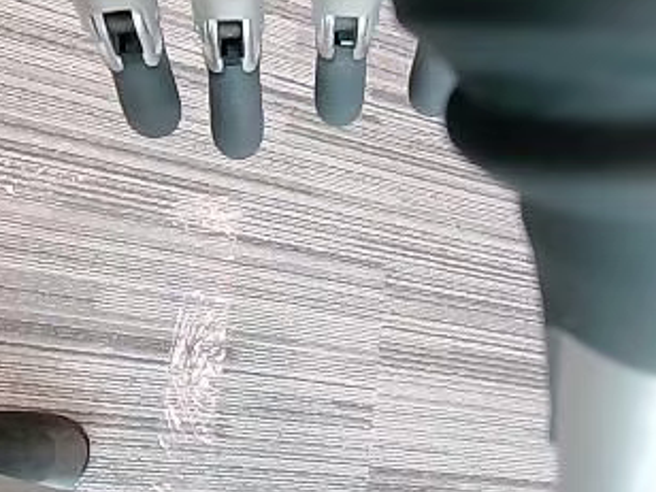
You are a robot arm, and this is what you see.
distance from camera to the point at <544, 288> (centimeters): 8
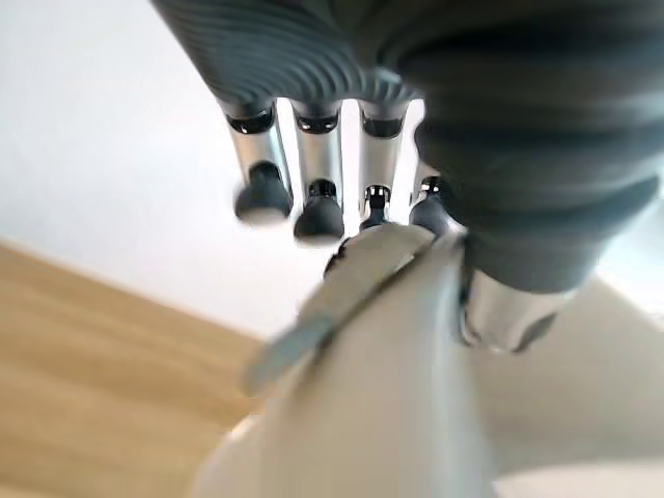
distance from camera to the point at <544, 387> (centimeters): 8
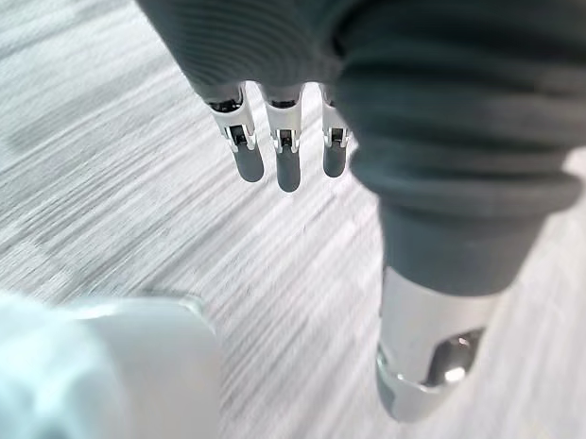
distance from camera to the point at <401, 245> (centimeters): 6
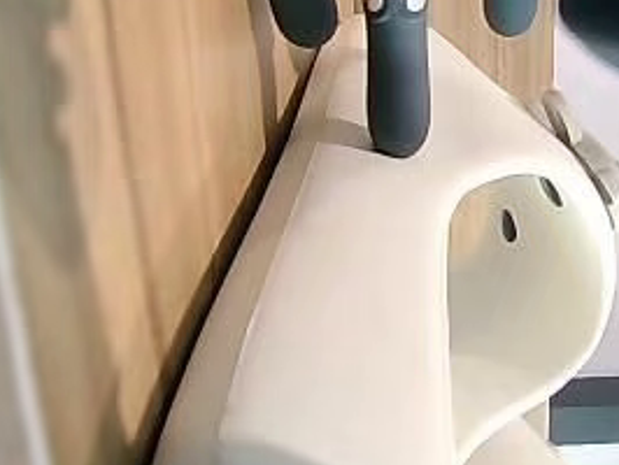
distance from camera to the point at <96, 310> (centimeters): 8
